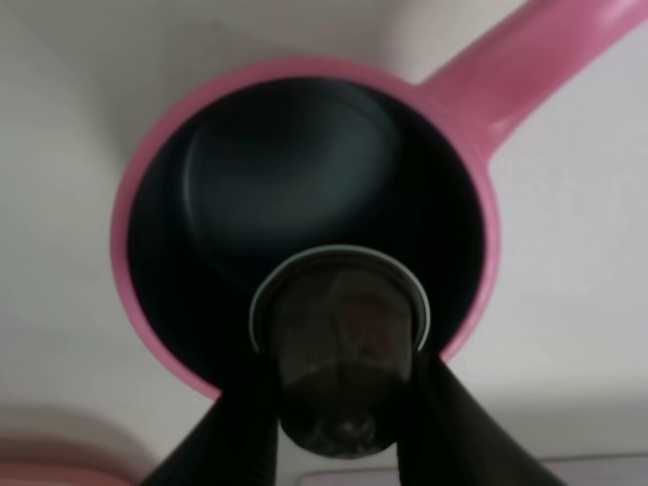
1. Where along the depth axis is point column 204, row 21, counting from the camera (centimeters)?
17.4
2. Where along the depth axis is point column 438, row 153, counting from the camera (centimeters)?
15.0
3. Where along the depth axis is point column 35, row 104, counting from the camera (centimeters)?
17.8
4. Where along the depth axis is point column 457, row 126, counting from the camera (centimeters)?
13.2
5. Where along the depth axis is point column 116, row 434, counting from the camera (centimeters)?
21.9
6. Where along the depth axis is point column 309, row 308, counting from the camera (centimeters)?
10.8
